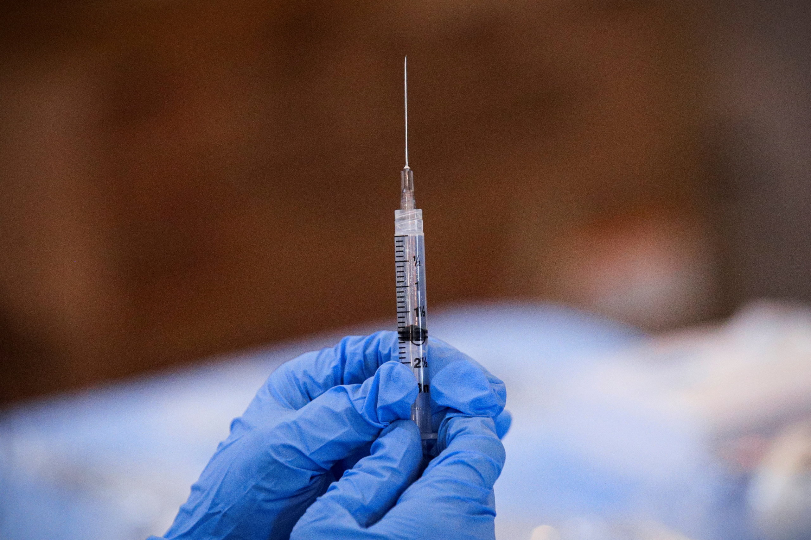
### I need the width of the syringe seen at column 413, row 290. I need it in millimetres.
9 mm

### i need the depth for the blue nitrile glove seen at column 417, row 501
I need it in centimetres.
18.4 cm

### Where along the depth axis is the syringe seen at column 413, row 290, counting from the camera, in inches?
8.7 in

